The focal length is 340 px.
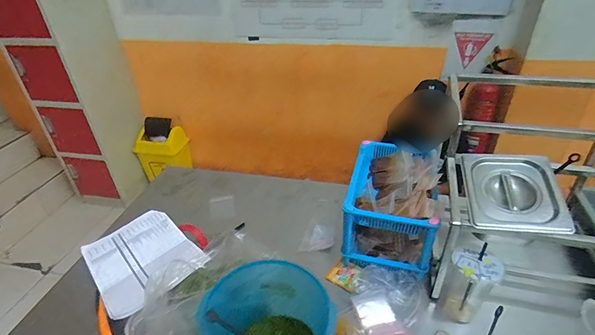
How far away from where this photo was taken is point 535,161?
0.687 m

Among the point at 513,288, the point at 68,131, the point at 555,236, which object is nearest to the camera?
the point at 555,236

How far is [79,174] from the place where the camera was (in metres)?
2.292

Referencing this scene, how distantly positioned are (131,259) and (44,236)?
1922 mm

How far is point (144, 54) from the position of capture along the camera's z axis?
7.623 ft

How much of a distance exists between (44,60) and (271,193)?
5.223 feet

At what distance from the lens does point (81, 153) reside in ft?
7.150

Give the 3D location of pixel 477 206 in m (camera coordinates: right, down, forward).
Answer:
(0.339, 0.073, 0.646)

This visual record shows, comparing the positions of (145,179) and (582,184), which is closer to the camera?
(582,184)

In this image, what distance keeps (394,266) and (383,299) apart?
0.256 ft

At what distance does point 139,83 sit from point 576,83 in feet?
8.203

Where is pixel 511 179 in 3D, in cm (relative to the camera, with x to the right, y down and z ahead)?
(42.1, 2.4, 67.1)

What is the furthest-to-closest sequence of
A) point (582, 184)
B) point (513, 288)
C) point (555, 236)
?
point (582, 184), point (513, 288), point (555, 236)

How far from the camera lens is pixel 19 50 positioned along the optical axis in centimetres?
178.5

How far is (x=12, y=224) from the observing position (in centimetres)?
214.4

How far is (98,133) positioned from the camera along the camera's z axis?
2.122 m

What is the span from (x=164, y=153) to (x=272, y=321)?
6.066 ft

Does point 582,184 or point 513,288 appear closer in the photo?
point 513,288

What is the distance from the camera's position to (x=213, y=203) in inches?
46.46

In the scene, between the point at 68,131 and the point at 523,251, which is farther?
the point at 68,131

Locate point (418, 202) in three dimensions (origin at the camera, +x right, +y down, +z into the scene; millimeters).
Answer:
(263, 75, 744)

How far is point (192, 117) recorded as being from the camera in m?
2.569

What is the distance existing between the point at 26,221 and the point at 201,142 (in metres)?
1.233
